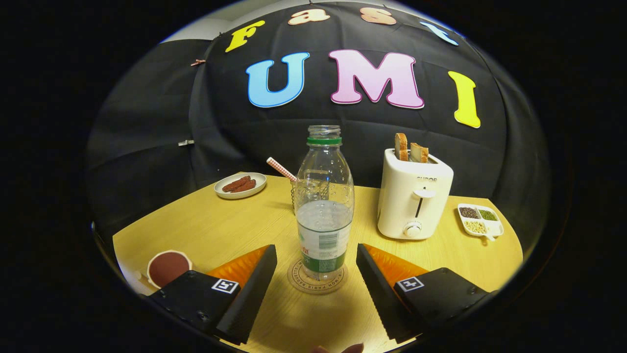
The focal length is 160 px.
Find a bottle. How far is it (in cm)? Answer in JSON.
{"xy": [323, 190], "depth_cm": 13.7}
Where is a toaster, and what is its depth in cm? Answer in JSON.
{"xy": [417, 182], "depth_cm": 22.0}
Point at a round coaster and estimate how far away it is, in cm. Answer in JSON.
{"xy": [307, 285], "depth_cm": 19.0}
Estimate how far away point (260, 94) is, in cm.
57.6
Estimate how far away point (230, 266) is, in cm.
9.1
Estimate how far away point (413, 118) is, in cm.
45.2
